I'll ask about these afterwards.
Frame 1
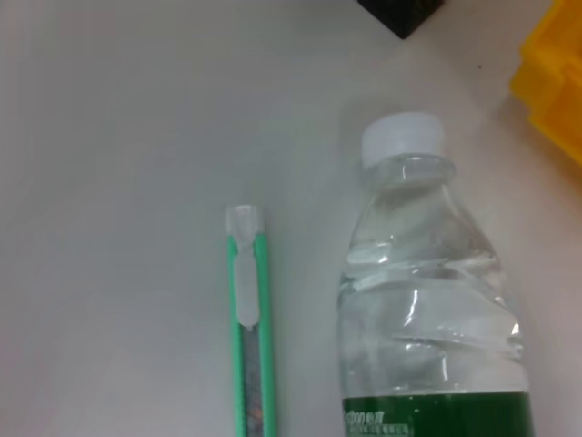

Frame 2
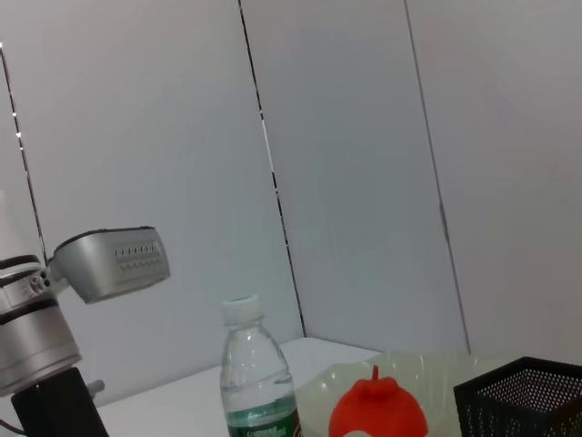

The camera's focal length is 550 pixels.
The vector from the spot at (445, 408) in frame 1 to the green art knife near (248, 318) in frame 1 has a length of eight centimetres.
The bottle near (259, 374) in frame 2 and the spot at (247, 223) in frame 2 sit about fifty-seven centimetres from each other.
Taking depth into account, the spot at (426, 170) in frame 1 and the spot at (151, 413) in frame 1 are fourteen centimetres apart.
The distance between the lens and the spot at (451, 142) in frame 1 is twenty-three centimetres.
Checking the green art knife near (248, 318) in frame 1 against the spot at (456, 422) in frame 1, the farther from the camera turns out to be the green art knife near (248, 318) in frame 1.
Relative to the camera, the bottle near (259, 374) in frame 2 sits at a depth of forty-four centimetres.
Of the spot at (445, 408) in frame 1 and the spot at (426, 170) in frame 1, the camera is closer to the spot at (445, 408) in frame 1.
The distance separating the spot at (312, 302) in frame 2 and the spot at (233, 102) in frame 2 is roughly thirty-nine centimetres.
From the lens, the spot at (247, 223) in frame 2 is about ninety-nine centimetres away.
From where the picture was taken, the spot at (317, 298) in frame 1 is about twenty-two centimetres away.
